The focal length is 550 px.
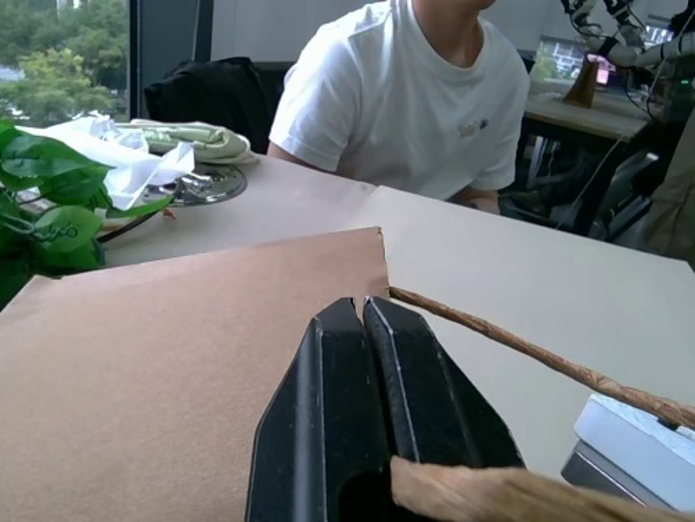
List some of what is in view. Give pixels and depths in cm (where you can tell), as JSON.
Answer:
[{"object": "cord", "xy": [539, 503]}, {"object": "white T-shirt", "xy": [407, 87], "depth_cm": 88.7}]

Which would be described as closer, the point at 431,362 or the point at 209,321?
the point at 431,362

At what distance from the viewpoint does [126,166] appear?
505 mm

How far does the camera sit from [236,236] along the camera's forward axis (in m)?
0.528

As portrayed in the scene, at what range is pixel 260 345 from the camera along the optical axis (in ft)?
0.408

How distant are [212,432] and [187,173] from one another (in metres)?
0.517

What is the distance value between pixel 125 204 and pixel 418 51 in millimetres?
573

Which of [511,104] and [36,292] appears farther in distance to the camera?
[511,104]

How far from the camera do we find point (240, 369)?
0.120 meters

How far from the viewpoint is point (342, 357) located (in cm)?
7.1

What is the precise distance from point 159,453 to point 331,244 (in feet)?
0.243

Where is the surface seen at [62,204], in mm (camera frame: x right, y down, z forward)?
(-215, -43, 402)

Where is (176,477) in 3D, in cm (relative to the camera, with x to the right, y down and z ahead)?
(-3.3, 4.2, 10.1)

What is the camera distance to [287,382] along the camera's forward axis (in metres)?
0.070

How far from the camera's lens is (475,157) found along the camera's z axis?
988mm

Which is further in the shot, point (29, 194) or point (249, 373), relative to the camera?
point (29, 194)

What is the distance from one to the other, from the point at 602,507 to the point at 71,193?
42.5 centimetres

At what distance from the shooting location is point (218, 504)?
0.313ft
